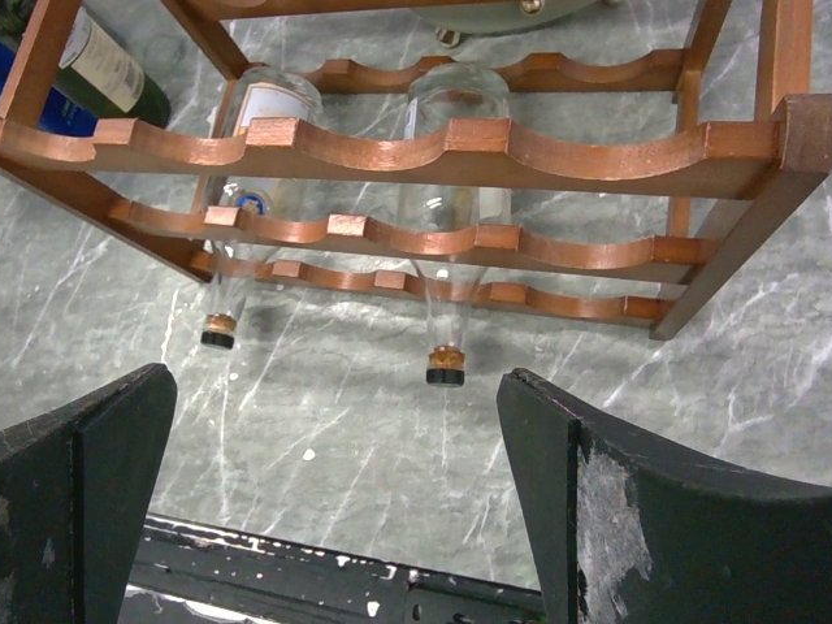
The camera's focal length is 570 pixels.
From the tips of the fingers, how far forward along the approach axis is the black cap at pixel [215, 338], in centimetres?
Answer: 20.9 cm from the fingertips.
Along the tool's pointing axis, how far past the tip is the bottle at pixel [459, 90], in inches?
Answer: Roughly 13.6 in.
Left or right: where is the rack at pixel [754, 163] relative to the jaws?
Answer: Right for the rack at pixel [754, 163].
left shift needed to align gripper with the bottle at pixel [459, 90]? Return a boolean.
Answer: False
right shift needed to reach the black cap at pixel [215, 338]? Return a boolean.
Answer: False
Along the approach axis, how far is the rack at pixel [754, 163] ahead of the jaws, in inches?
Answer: Approx. 3.4 in.
